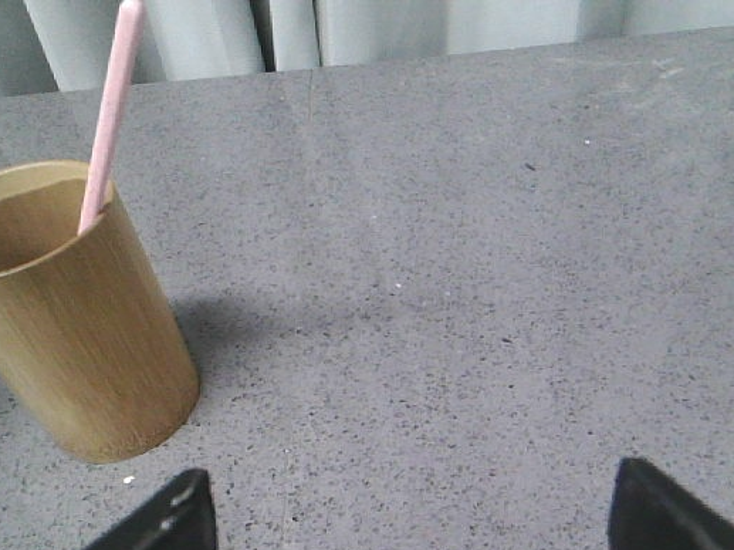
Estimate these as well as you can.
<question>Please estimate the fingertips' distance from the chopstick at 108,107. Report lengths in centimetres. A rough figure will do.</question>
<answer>21 centimetres.</answer>
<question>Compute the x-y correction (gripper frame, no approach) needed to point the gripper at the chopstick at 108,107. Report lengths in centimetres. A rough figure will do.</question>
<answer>Left 11 centimetres / up 5 centimetres.</answer>
